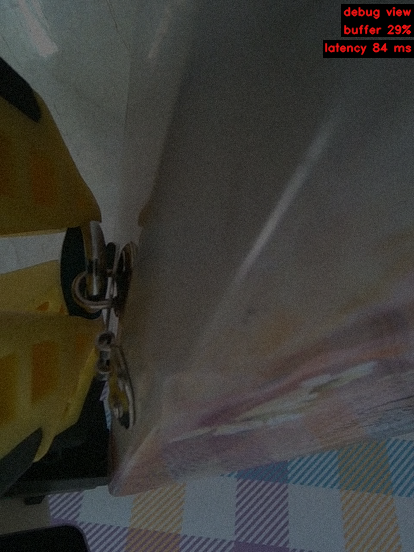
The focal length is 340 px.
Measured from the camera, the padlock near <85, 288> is 83 millimeters away.
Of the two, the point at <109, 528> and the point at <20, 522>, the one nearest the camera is the point at <20, 522>.
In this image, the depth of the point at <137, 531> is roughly 556 millimeters.
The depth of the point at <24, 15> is 132 millimeters.
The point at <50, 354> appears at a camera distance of 70 millimeters.
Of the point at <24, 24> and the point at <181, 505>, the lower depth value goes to the point at <24, 24>.
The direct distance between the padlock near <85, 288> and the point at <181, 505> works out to 630 millimeters.
